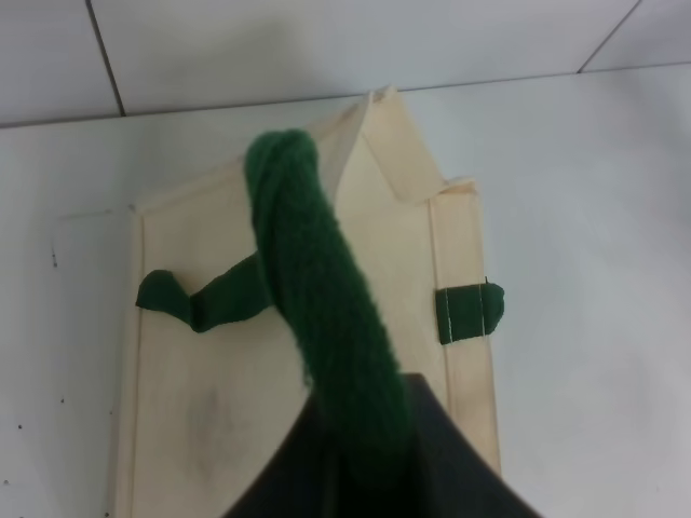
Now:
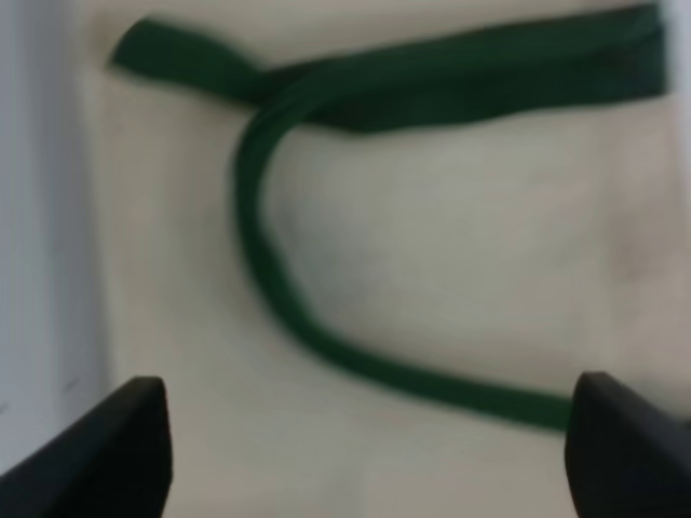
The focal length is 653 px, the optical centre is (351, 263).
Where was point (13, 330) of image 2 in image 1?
[69, 478]
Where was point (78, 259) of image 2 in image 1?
[119, 429]
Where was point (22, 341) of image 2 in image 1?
[74, 486]
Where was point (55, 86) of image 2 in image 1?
[120, 315]
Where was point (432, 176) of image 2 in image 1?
hidden
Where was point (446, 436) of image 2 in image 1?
out of view
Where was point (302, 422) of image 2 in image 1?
out of view
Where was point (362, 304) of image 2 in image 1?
hidden
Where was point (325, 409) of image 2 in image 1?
out of view
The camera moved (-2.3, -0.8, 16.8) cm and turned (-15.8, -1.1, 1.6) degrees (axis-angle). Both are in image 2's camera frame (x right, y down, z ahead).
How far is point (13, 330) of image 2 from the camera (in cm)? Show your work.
In image 1: (69, 478)
Lens distortion: small
Corrected for the turn = (69, 478) rotated by (15.8, 1.1, -1.6) degrees = (101, 297)
Disparity in x = 101 - 13 = 88 px
Pixels from centre = 101 - 351 = -250 px
Depth = (focal length * move right - pixels from centre * move ahead) / disparity = (653 * (-2.3) - (-250) * 16.8) / 88 = (-1501.9 - (-4200)) / 88 = 2698.1 / 88 = 30.7 cm
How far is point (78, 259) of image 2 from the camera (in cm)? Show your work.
In image 1: (119, 429)
Lens distortion: small
Corrected for the turn = (119, 429) rotated by (15.8, 1.1, -1.6) degrees = (142, 251)
Disparity in x = 142 - 78 = 64 px
Pixels from centre = 142 - 351 = -209 px
Depth = (focal length * move right - pixels from centre * move ahead) / disparity = (653 * (-2.3) - (-209) * 16.8) / 64 = (-1501.9 - (-3511.2)) / 64 = 2009.3 / 64 = 31.4 cm
